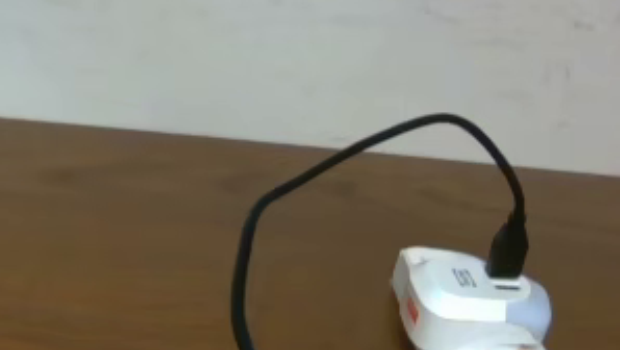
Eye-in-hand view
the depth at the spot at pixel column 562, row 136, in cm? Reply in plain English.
That's 63.9cm.

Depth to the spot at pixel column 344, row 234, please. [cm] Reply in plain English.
About 49.1cm.

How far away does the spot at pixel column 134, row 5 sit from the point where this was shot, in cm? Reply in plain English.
55.0cm or so.

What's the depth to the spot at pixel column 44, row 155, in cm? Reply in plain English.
It's about 52.7cm away.

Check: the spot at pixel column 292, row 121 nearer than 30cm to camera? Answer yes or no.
No

